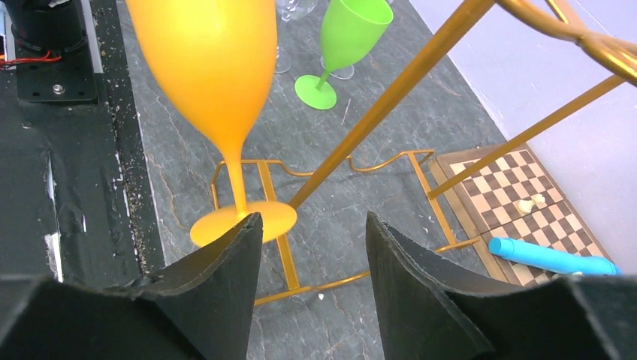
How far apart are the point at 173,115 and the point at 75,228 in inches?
6.86

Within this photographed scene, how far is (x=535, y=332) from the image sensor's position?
1.54 inches

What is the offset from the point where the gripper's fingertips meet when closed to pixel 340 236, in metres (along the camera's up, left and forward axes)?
(-0.055, -0.032, 0.271)

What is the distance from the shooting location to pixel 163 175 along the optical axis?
37.0 centimetres

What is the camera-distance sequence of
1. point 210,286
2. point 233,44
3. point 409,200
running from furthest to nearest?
1. point 409,200
2. point 233,44
3. point 210,286

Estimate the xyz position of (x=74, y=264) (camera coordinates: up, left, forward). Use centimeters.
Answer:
(-7.6, 22.2, 29.4)

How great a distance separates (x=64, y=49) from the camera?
0.378m

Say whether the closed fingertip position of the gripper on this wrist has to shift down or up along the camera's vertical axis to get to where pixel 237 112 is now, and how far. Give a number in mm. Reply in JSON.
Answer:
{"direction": "up", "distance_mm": 57}

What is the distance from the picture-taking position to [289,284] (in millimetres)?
318

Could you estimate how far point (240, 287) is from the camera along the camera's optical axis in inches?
4.11

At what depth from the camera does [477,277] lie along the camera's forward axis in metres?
0.076

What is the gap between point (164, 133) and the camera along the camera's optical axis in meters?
0.396

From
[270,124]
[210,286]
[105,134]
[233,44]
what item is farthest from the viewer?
[270,124]

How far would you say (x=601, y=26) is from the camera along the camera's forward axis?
21.91 inches

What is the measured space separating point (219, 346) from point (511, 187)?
623mm

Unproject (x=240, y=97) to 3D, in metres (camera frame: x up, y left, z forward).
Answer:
(0.047, 0.043, 0.183)

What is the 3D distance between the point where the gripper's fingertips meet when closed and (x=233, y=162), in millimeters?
87

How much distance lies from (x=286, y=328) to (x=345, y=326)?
2.77 inches

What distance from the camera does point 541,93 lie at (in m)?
0.648

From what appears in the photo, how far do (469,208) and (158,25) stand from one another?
1.604 ft

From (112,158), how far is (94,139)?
0.030 metres

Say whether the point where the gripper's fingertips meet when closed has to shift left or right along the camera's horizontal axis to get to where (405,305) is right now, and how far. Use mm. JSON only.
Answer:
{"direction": "right", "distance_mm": 24}

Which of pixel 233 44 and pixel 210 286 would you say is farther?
pixel 233 44

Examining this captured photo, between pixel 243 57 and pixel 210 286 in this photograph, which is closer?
pixel 210 286

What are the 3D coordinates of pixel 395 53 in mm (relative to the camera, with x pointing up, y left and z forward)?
(280, -172, 707)

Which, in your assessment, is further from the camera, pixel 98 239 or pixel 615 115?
pixel 615 115

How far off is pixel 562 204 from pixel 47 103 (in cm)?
82.2
